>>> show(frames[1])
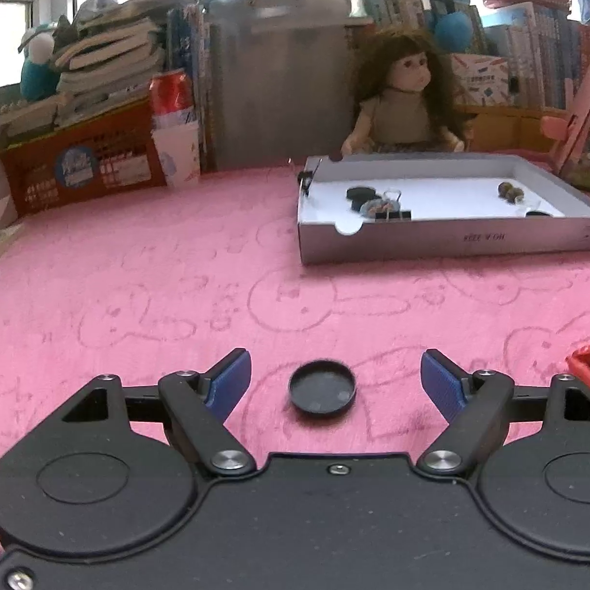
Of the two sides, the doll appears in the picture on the right.
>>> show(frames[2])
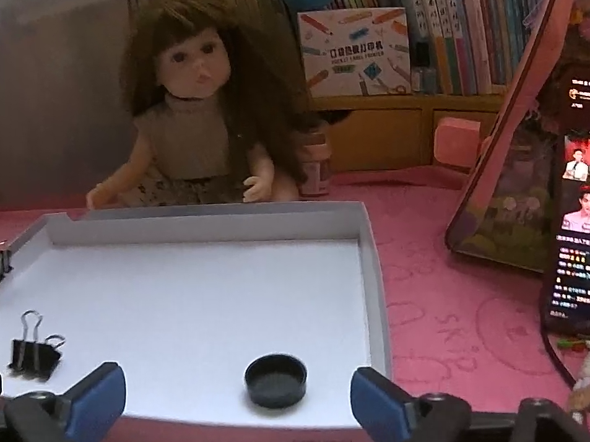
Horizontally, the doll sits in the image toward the left.
